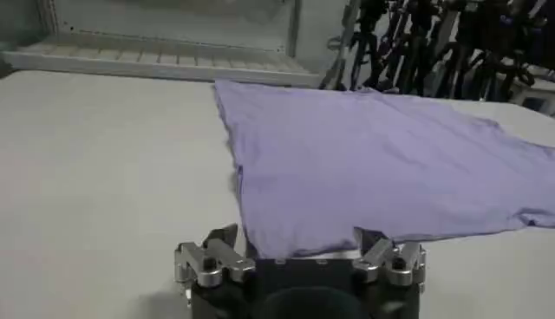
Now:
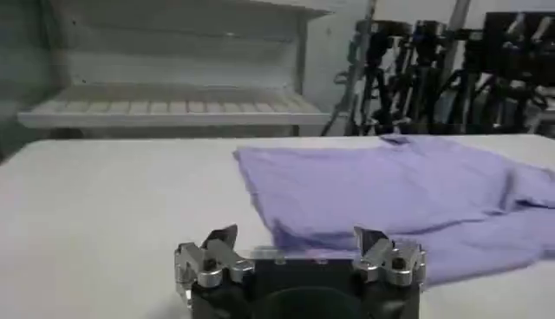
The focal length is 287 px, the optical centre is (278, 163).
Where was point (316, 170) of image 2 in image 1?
[294, 112]
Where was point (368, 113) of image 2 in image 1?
[358, 79]
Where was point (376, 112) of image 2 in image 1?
[366, 79]
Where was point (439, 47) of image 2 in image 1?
[434, 17]
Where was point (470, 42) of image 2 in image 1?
[464, 14]
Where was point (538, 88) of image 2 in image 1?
[529, 68]
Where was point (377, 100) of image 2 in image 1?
[368, 66]
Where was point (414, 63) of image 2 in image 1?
[407, 32]
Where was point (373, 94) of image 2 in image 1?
[364, 59]
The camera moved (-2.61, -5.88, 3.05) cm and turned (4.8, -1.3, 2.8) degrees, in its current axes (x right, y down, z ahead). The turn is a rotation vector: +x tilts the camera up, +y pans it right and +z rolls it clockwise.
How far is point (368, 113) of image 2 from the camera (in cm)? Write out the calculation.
Same point in image 1: (358, 79)
Lens distortion: small
Corrected for the turn = (358, 79) rotated by (-4.8, 1.3, -2.8) degrees = (360, 100)
Shift in y = 100 - 113 = -13 px
Pixels from centre = 100 - 163 = -63 px
Depth = (focal length × move down - pixels from centre × move ahead) / shift = (287 × (-5.88) - (-63) × 3.05) / (-13) = (-1687.56 - (-192.15)) / (-13) = -1495.41 / (-13) = 115.0 cm
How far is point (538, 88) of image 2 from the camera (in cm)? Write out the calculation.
Same point in image 1: (529, 68)
Lens distortion: small
Corrected for the turn = (529, 68) rotated by (-4.8, 1.3, -2.8) degrees = (530, 80)
Shift in x = 530 - 538 = -8 px, too small to triangulate
Depth by eye ≈ 165.7 cm
